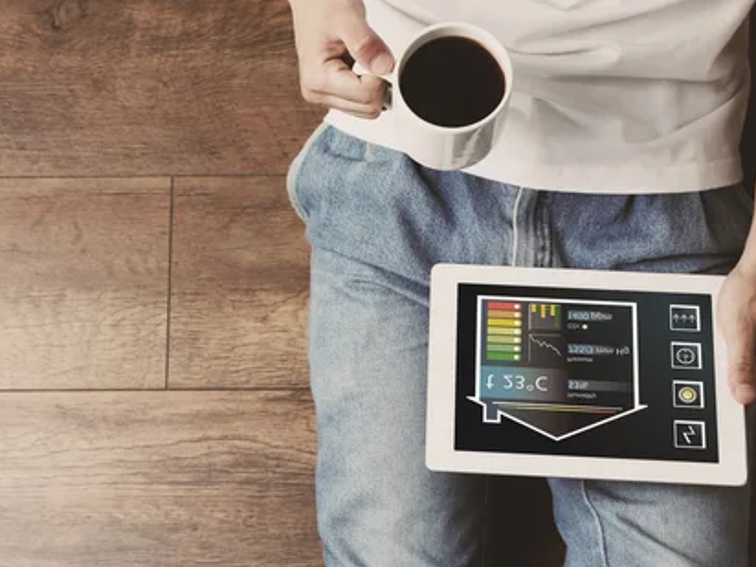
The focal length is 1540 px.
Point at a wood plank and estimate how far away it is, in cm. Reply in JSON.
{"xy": [237, 285], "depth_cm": 146.6}
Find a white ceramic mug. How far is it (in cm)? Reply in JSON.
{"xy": [439, 136], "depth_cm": 103.1}
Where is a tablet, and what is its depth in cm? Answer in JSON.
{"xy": [580, 375], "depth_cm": 117.7}
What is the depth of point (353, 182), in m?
1.198
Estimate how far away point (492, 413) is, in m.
1.172
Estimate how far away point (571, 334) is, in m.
1.184
